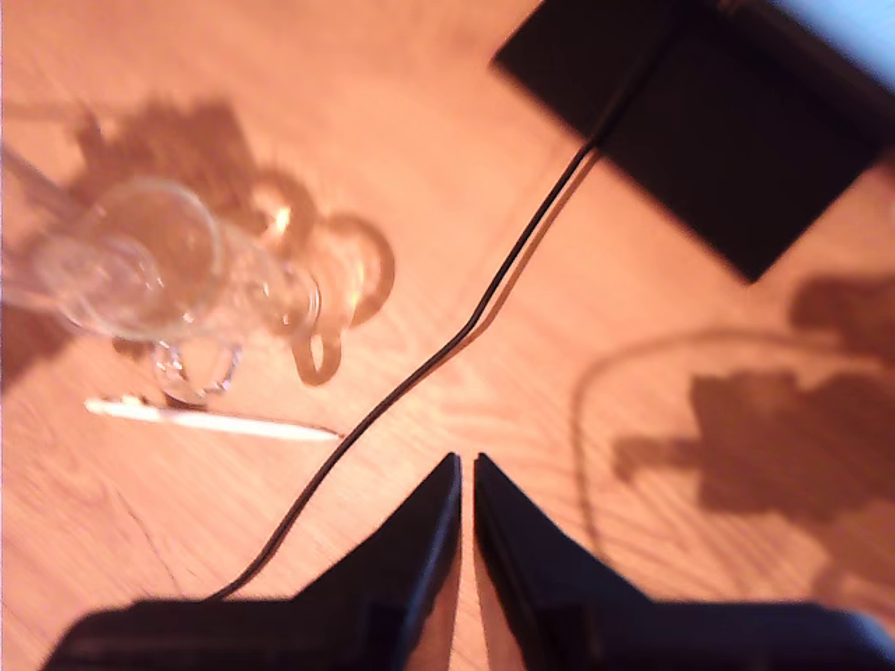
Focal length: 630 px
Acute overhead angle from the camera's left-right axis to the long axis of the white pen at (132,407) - 8 degrees
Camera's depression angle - 79 degrees
